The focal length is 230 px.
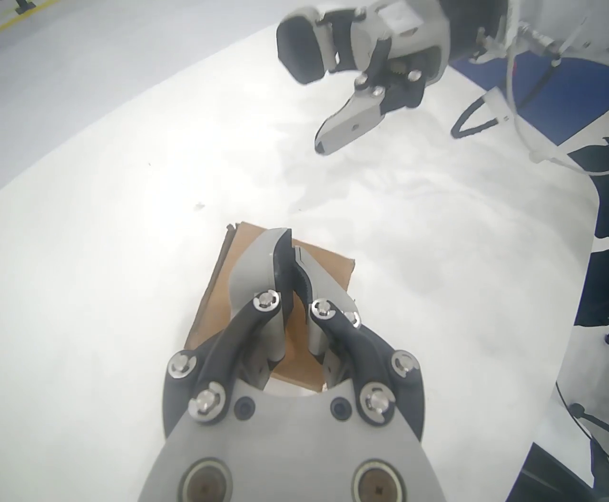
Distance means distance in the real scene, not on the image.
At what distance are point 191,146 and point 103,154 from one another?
100 mm

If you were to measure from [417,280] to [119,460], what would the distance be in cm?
30.7

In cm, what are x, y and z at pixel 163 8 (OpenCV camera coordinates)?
(-27.9, -51.0, 43.0)

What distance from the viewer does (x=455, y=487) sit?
176mm

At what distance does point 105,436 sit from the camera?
0.17m

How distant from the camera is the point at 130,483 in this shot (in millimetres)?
157

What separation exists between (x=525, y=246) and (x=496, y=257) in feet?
0.17

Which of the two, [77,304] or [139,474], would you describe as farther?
[77,304]

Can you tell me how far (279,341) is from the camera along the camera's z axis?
94 mm

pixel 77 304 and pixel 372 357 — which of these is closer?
pixel 372 357

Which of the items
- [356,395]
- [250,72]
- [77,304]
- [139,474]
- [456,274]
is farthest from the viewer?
[250,72]

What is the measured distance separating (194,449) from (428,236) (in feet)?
0.91

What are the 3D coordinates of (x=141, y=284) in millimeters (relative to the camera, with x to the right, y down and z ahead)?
(-144, 31, 207)

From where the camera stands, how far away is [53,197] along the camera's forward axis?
0.740ft

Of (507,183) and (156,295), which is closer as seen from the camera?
(156,295)

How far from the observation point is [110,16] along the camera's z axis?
0.40 meters

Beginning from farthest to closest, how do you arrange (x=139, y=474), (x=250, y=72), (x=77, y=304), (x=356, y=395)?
(x=250, y=72) → (x=77, y=304) → (x=139, y=474) → (x=356, y=395)

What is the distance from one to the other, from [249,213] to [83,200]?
0.578 feet

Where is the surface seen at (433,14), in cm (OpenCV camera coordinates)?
(9.0, -15.5, 13.4)

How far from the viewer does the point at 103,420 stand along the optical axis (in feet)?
0.56

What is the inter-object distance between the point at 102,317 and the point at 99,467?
0.387 ft

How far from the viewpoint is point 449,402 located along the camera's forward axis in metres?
0.20

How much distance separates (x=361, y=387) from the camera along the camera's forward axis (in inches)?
2.45
